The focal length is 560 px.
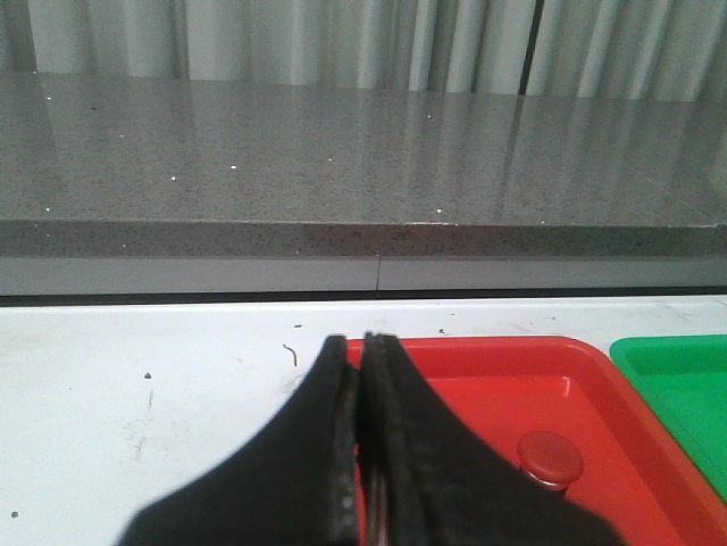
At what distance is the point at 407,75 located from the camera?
3.896 feet

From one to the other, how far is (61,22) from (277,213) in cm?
76.5

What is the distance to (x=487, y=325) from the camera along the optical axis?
599 millimetres

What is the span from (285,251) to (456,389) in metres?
0.222

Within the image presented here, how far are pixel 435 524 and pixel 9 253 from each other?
607 mm

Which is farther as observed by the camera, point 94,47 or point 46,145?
point 94,47

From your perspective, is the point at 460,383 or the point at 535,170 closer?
the point at 460,383

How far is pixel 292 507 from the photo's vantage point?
0.062m

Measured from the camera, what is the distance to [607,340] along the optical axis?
23.06 inches

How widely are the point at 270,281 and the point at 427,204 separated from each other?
0.197 m

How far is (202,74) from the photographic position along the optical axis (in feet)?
3.702

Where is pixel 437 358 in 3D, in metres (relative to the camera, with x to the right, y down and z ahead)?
(0.067, 0.101, 0.509)

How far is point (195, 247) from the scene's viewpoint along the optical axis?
570 millimetres

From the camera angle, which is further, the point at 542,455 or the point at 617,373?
the point at 617,373

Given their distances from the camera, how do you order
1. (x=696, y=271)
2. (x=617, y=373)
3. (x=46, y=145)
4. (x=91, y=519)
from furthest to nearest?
(x=46, y=145), (x=696, y=271), (x=617, y=373), (x=91, y=519)

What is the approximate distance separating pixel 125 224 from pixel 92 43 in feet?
2.408

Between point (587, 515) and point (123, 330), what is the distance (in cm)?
55.8

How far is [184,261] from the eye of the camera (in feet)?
1.911

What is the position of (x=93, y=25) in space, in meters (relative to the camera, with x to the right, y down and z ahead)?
(-0.525, -0.430, 1.089)

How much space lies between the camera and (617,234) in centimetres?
61.6

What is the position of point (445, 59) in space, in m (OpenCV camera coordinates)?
(0.174, -0.401, 1.194)

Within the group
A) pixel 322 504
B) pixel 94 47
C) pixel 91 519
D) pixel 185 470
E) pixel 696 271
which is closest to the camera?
pixel 322 504

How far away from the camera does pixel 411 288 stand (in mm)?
631
